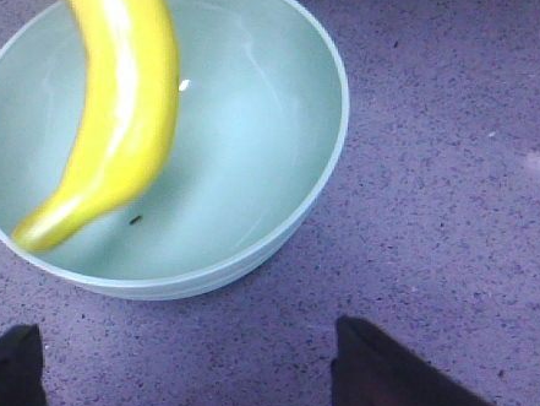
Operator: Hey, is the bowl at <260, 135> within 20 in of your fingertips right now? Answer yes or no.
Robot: yes
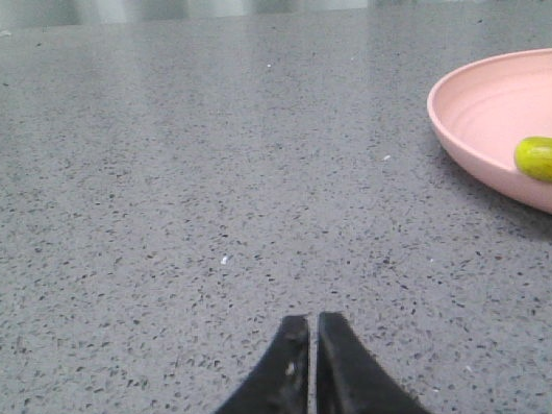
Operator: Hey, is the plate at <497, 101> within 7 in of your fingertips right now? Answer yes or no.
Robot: no
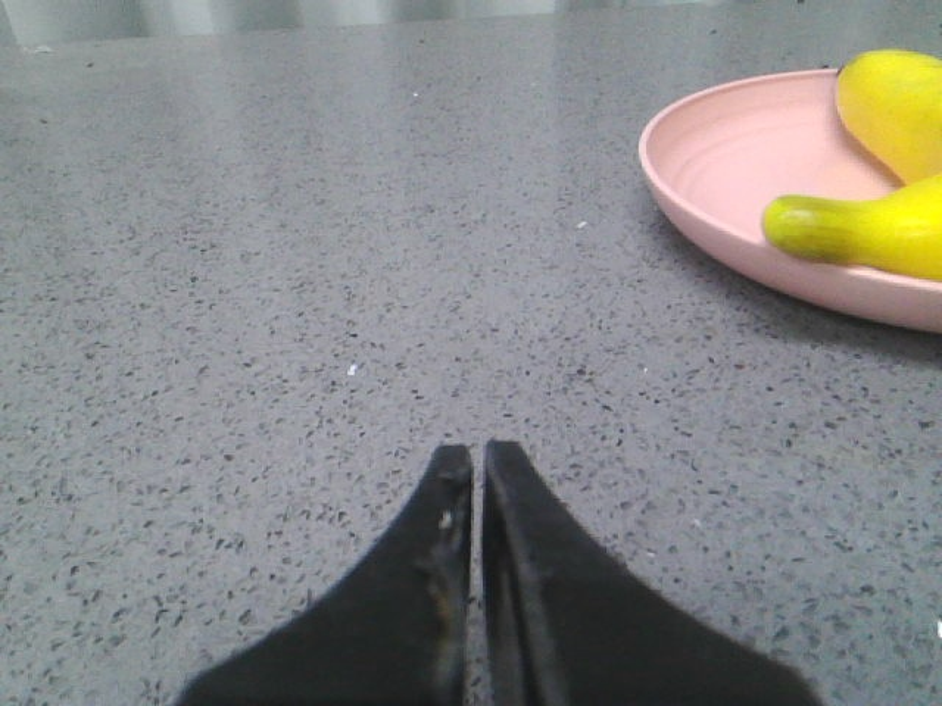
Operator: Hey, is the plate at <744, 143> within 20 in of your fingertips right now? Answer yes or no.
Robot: yes
